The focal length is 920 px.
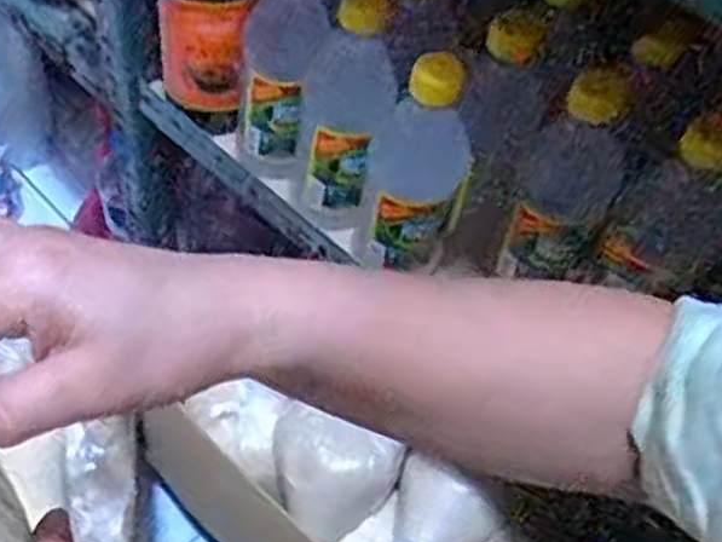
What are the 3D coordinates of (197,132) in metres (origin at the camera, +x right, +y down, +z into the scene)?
(-0.131, -0.109, 0.744)

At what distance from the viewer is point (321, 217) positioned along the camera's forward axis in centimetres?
68.7

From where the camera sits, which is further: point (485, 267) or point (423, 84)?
point (485, 267)

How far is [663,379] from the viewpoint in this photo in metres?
0.357

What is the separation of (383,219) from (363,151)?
5.4 centimetres

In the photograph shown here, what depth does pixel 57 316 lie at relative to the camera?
279 mm

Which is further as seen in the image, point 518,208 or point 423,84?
point 518,208

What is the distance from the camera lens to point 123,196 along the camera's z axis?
927mm

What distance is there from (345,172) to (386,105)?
0.053m

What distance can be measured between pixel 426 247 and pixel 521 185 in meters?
0.071

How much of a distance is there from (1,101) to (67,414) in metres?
0.972

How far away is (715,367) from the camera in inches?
13.35

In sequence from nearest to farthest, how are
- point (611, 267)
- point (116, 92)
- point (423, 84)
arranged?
point (423, 84) → point (611, 267) → point (116, 92)

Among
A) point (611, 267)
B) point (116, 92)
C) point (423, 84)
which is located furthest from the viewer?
point (116, 92)

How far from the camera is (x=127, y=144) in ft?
2.823

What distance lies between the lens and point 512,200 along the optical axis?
62.0cm

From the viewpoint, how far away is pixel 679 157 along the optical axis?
55.3 cm

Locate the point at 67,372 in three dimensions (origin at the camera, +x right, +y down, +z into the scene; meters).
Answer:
(-0.093, 0.032, 0.283)

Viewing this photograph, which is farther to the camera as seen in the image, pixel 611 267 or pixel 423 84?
pixel 611 267

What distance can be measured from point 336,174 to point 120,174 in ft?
1.064

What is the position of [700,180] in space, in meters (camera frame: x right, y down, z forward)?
(0.183, -0.046, 0.552)

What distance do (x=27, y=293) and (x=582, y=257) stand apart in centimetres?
42.1

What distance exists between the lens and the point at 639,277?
0.613 m
